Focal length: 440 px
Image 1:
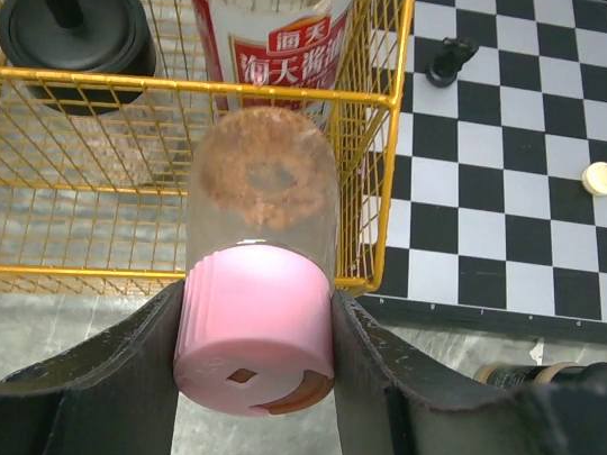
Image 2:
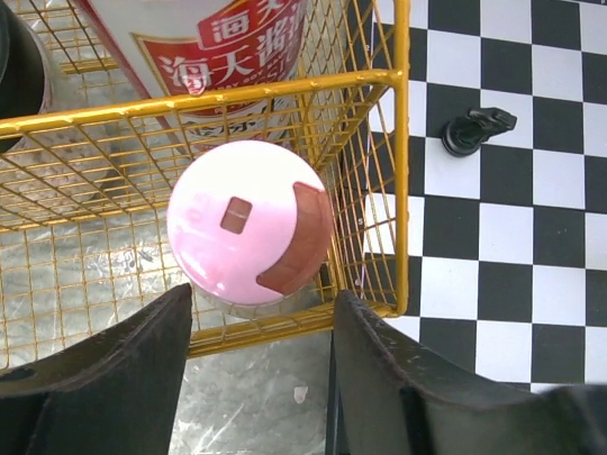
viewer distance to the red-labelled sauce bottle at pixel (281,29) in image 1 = 158 mm
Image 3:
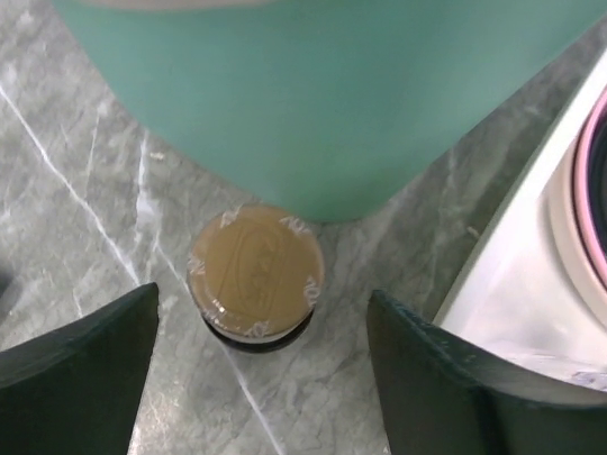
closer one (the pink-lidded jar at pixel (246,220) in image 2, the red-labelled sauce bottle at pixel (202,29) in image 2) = The red-labelled sauce bottle
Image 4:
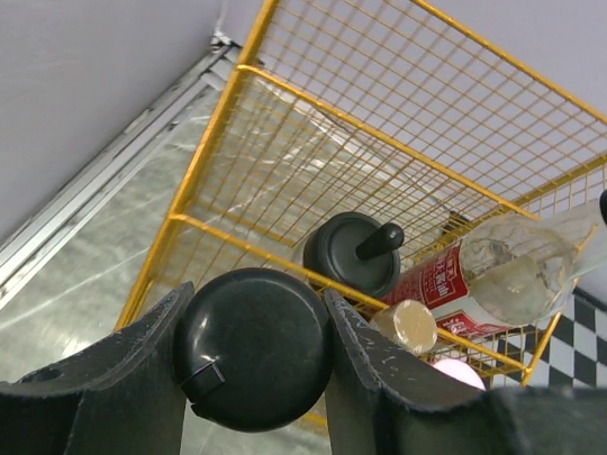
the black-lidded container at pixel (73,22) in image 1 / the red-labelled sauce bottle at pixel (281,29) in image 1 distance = 91 mm
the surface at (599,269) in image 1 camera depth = 327 mm
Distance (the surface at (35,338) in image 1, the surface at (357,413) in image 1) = 264 mm
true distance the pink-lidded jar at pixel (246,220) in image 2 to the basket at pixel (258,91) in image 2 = 36 mm
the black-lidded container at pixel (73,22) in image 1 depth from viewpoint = 179 mm
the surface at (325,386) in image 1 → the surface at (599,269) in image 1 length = 291 mm
